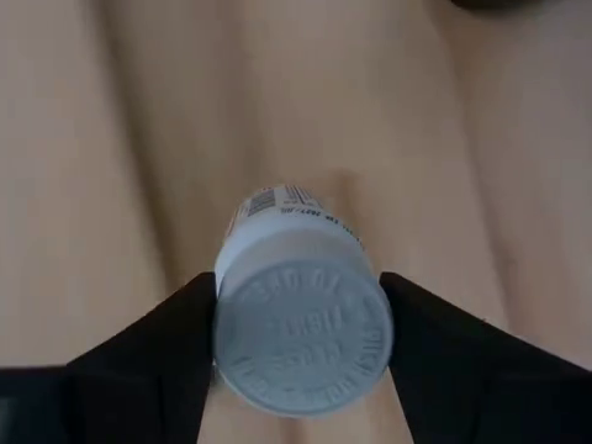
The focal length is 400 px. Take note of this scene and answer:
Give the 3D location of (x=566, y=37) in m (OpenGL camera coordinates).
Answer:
(0.152, 0.104, -0.235)

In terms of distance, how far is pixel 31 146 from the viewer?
217mm

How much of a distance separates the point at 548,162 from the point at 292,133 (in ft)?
0.49

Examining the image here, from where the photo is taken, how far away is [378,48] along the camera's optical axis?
9.57 inches

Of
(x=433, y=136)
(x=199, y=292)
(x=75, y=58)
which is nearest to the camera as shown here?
(x=199, y=292)

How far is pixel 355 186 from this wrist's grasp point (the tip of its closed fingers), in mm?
150

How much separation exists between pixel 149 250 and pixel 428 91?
0.612ft

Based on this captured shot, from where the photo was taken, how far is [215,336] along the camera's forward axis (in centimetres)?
9.1

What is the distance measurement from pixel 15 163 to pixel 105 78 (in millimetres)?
74

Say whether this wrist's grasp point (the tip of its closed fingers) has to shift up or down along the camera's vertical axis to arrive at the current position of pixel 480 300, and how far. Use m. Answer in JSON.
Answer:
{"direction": "down", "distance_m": 0.027}

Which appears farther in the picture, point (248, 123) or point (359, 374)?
point (248, 123)

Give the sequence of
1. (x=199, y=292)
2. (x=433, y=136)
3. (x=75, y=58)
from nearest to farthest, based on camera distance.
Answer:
(x=199, y=292) < (x=75, y=58) < (x=433, y=136)

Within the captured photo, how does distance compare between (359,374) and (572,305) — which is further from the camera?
(572,305)

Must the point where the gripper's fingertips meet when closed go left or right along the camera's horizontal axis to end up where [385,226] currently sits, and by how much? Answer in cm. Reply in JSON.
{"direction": "right", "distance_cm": 5.3}

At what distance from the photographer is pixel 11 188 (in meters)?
0.22

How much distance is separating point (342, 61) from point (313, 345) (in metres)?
0.20

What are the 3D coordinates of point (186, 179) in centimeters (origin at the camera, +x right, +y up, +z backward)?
(-7.2, 2.8, -25.8)

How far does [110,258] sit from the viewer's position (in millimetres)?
218

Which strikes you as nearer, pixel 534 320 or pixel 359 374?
pixel 359 374

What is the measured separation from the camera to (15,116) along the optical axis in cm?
21.7

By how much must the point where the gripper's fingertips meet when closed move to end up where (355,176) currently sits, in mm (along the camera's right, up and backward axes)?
(34, 48, -140)

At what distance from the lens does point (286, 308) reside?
92 millimetres

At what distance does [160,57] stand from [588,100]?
0.26 metres

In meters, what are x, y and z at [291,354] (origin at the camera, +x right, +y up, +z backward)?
(-0.001, -0.031, -0.094)

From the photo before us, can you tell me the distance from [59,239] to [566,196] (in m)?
0.29

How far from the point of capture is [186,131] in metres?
0.26

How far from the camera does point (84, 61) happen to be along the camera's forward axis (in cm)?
21.2
